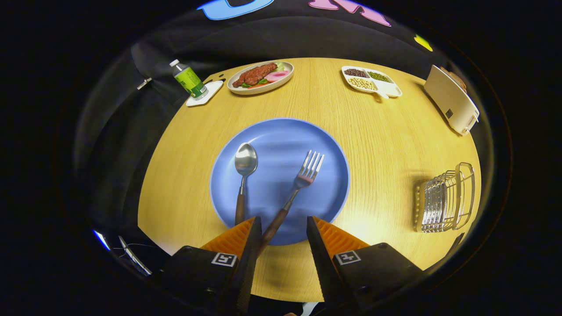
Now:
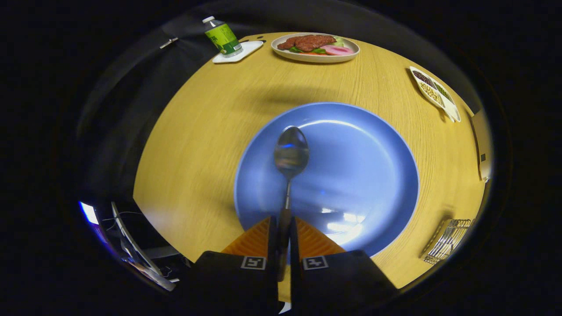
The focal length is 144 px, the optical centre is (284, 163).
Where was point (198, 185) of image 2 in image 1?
[189, 201]
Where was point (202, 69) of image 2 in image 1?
[178, 113]
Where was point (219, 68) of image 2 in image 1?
[192, 111]
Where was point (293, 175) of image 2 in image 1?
[247, 174]
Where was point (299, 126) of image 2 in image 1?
[248, 142]
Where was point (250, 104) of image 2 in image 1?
[217, 137]
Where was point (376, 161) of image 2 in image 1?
[309, 151]
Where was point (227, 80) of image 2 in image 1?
[199, 120]
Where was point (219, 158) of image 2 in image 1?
[202, 178]
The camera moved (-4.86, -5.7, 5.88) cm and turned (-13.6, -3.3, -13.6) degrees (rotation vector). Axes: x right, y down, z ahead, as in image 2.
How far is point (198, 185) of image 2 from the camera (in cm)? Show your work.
Same point in image 1: (189, 201)
Lens distortion: too large to triangulate
Depth: about 20.0 cm
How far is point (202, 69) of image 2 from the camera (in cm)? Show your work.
Same point in image 1: (178, 113)
Lens distortion: too large to triangulate
Depth: about 31.1 cm
